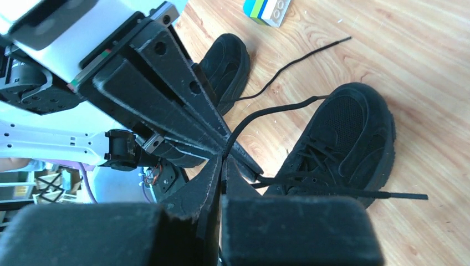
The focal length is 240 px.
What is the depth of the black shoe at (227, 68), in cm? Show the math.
Physical size ~ 11.2 cm
Opposite edges: (216, 39), (238, 97)
Apparent size = sqrt((238 - 216)**2 + (97 - 39)**2) = 62 px
Depth = focal length * physical size / apparent size = 240 * 11.2 / 62 = 43.4 cm
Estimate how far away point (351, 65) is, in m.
0.32
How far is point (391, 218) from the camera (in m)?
0.27
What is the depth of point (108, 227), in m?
0.03
